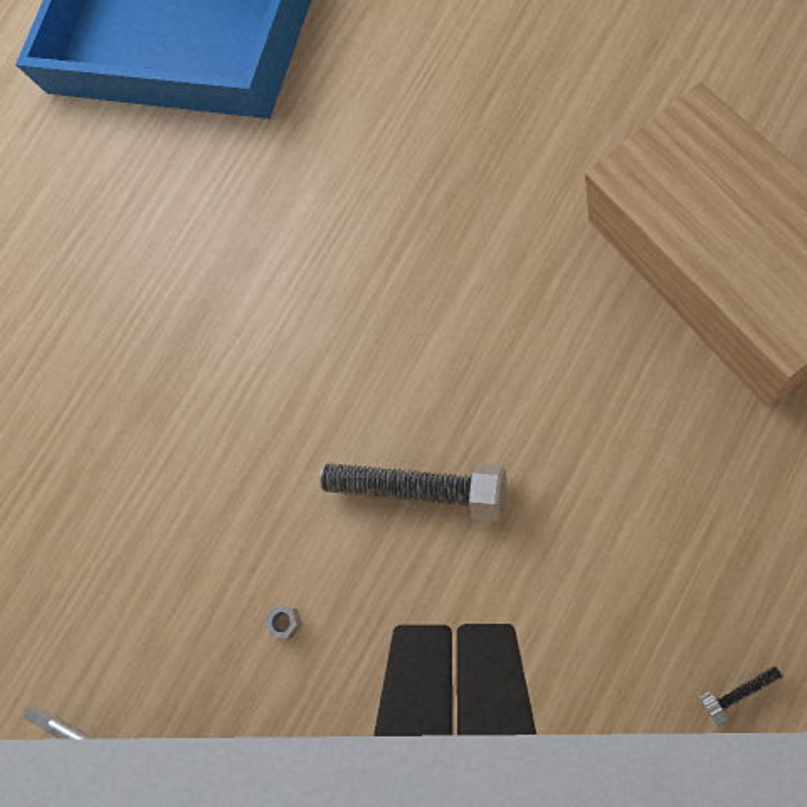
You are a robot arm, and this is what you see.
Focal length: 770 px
What is the full left/right, up/down, forward/back move of the jaws toward the bolt at [738, 695]?
Answer: Right 8.0 centimeters; down 5.2 centimeters; forward 9.0 centimeters
how far to strafe and how far to raise or lower to aim at the block
Answer: Right 8.4 centimeters; up 7.5 centimeters
Would the nut remain out ahead of the end effector after it moves 7 centimeters forward?
Answer: Yes
In the image from the wrist camera, what shift lines the gripper up on pixel [318, 458]?
Answer: Left 4.7 centimeters; up 0.5 centimeters
Tell me how to nudge the arm so it's aiming right at pixel [760, 466].
Answer: Right 9.5 centimeters; up 0.8 centimeters
Distance from the jaw tips to the block along the approach axis?
Answer: Approx. 11.1 centimeters
Sideways distance, fingertips to the nut?
Answer: Left 5.8 centimeters
